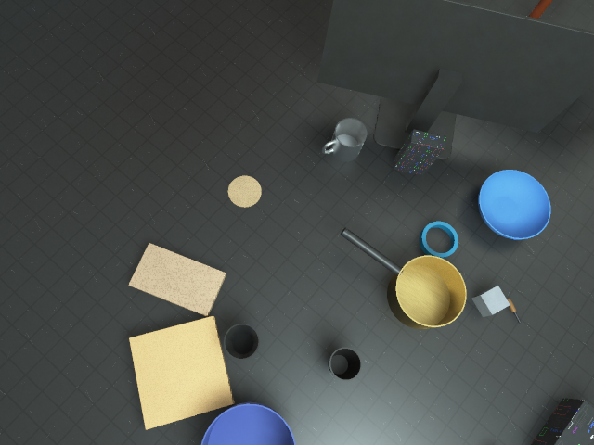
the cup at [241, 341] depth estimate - 1.19 meters
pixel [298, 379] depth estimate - 1.18 meters
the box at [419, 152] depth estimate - 1.24 meters
